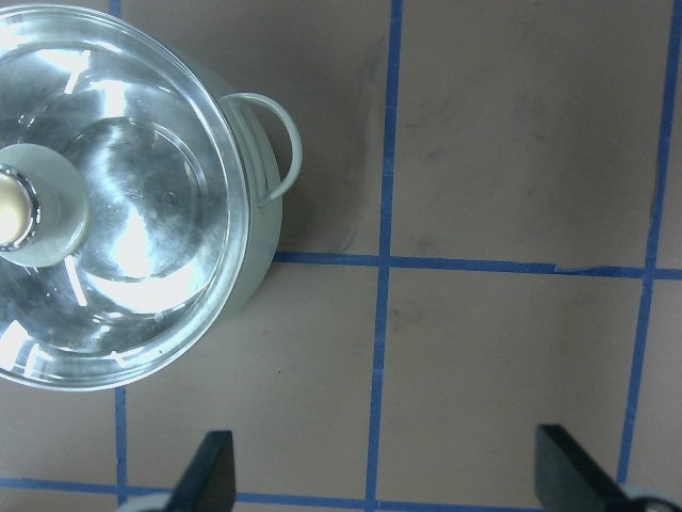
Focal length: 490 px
Q: From the wrist cam's point of view, where is the pot near (143, 189) relative to the gripper's aim, horizontally and vertically? (Unit: millimeters) Reply in plain English.
A: Move 174 mm left and 90 mm up.
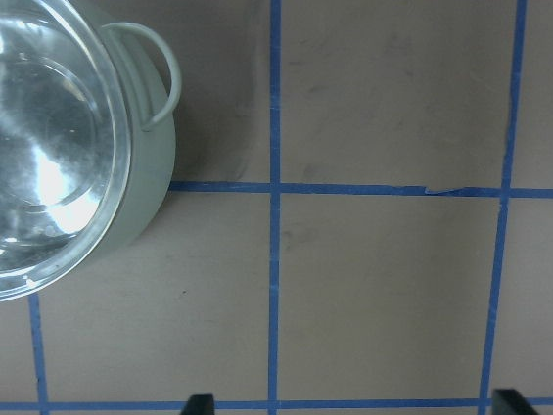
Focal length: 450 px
Q: From the wrist cam's point of view, where is the pot near (88, 140) relative to the gripper's aim, horizontally and vertically? (Unit: millimeters) Reply in plain English.
A: Move 207 mm left and 117 mm up.
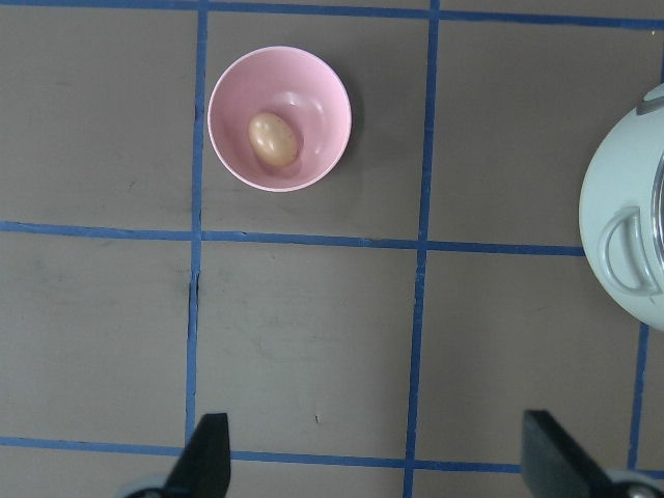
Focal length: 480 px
Q: From the wrist cam's point of view, where is the pot near (620, 206) relative to the gripper's aim, horizontally and vertically? (Unit: millimeters) Reply in plain English.
A: Move 232 mm right and 68 mm up.
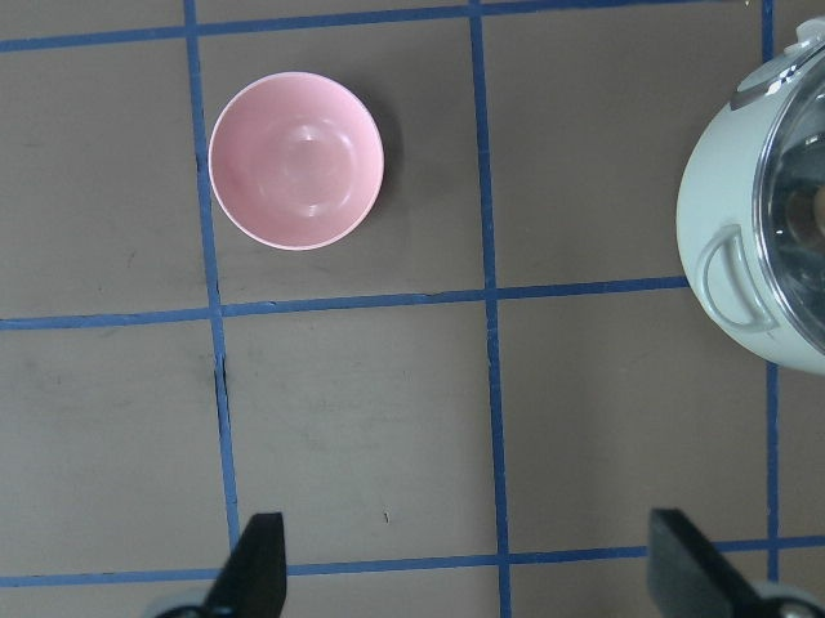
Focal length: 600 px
Q: From the wrist cam's point of view, where is the pot near (752, 192) relative to the gripper's aim, horizontally and vertically? (Unit: millimeters) Reply in plain English.
A: Move 201 mm right and 109 mm up.
